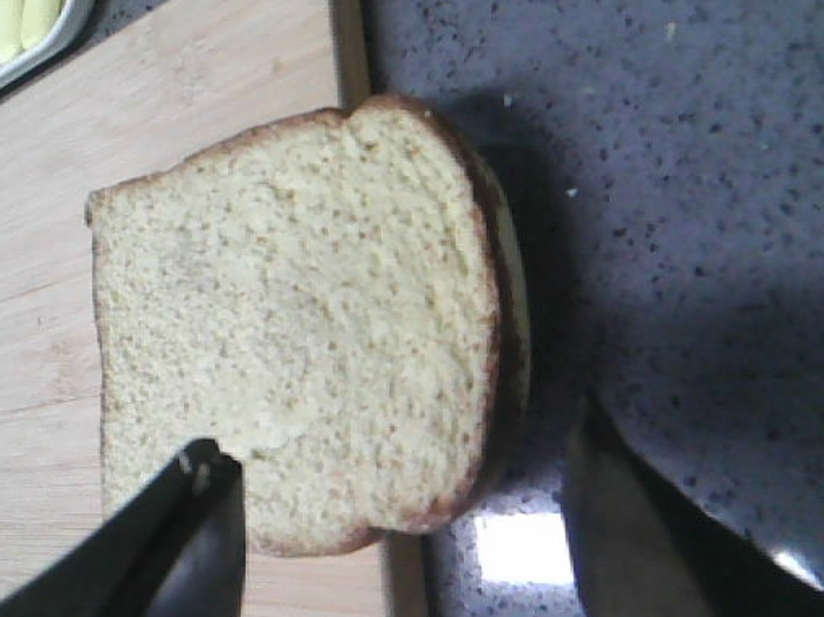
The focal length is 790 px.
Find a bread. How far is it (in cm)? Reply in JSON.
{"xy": [312, 299], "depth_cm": 20.1}
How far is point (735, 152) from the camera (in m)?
0.175
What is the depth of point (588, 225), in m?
0.194
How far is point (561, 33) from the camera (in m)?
0.203
